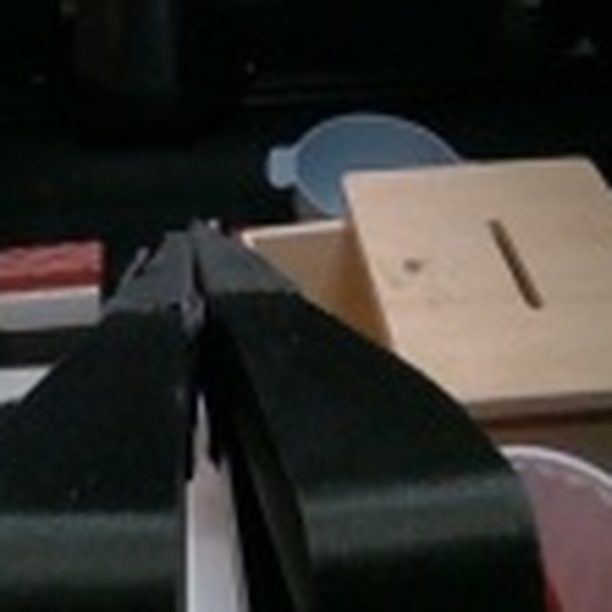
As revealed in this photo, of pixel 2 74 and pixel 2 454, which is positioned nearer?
pixel 2 454

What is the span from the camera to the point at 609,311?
0.42 metres

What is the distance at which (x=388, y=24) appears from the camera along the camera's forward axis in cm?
84.1

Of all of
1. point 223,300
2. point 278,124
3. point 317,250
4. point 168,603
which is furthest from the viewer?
point 278,124

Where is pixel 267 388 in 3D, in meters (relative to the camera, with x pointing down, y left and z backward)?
(0.007, 0.004, -0.095)

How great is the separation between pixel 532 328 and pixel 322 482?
1.126 feet

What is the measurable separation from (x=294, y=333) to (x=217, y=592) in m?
0.36

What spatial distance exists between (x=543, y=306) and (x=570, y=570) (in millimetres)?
95

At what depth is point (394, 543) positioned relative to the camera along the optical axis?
76mm

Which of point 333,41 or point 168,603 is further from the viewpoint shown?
point 333,41

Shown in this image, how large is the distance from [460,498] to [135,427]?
3.1 cm

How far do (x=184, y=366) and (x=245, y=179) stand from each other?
0.57 metres

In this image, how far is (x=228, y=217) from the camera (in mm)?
631

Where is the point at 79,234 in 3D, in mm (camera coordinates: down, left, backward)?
(-38, 161, -603)

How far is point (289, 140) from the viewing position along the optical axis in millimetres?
705

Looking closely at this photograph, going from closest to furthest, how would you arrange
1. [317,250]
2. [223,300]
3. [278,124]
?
[223,300] → [317,250] → [278,124]

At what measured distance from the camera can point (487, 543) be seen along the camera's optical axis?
7.7cm

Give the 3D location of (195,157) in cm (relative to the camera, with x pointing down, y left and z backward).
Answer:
(-8.8, 8.7, -67.7)

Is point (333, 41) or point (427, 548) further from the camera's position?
point (333, 41)

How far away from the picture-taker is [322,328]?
107 mm

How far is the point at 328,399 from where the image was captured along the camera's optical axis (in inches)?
3.62

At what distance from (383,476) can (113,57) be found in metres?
0.62

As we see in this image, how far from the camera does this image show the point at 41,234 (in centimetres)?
59.8
